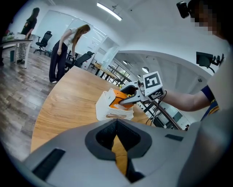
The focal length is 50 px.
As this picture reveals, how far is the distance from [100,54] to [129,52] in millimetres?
2377

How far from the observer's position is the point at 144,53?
1618 millimetres

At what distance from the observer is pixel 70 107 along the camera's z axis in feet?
0.650

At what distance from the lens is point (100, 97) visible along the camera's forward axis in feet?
0.919

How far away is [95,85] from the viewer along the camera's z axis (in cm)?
50.5

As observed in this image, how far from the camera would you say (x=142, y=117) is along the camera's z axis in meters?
0.558

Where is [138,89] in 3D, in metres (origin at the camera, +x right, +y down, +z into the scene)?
(0.101, -0.013, 0.245)

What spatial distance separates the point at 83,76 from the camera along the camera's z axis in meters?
0.491

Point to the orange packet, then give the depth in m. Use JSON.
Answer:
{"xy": [117, 97], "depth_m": 0.229}

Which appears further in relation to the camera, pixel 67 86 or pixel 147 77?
pixel 67 86

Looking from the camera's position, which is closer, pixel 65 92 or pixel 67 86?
pixel 65 92

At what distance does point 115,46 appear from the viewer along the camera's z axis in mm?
2994

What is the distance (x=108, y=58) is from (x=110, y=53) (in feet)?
1.633

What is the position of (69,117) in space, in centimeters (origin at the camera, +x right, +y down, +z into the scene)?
(-18.2, 9.7, 16.6)

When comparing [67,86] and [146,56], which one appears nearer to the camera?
[67,86]

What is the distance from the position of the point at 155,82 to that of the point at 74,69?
69.4cm

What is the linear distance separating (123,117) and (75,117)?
22.6 cm

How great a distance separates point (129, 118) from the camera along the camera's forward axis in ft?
1.042
